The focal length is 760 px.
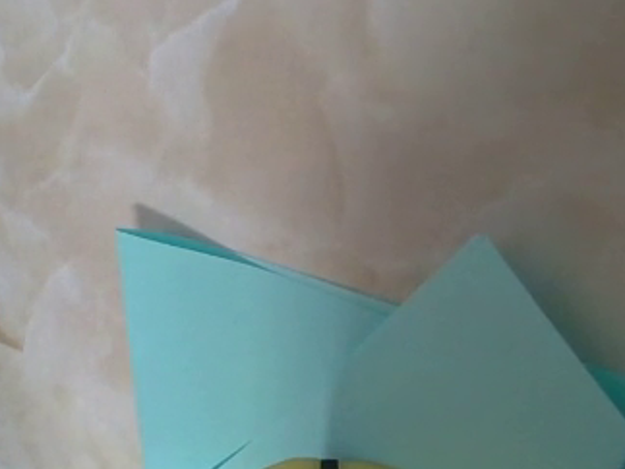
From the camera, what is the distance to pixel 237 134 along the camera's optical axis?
0.304 feet

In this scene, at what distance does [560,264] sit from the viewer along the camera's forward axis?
6.8cm

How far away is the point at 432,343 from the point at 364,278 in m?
0.01

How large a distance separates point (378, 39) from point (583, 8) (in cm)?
2.1

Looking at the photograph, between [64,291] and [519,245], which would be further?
[64,291]

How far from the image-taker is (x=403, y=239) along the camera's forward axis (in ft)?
0.26

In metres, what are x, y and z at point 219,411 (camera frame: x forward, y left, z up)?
(0.108, 0.013, -0.025)

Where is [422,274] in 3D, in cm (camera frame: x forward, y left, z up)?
(7.9, -1.1, -0.4)

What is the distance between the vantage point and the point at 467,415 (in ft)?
0.26

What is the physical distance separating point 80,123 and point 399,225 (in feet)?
0.20

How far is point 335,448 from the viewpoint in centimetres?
9.3

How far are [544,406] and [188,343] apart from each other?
5.4 centimetres

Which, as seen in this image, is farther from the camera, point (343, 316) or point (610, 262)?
point (343, 316)

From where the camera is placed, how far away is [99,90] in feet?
0.36

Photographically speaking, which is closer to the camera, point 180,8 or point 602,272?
point 602,272

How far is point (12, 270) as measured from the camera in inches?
5.74

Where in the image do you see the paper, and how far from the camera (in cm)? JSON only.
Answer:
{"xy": [237, 357], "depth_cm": 10.2}

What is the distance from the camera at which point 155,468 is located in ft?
0.41
